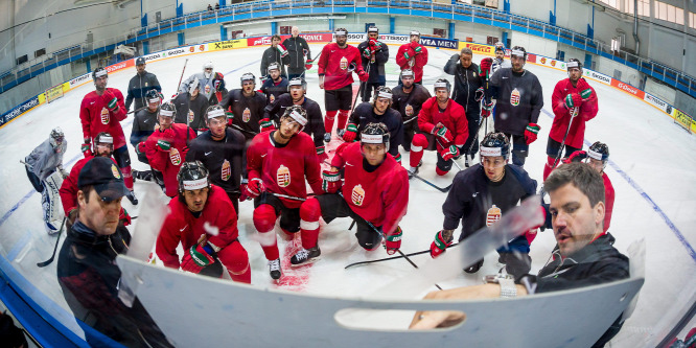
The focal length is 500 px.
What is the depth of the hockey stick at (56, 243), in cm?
152.5
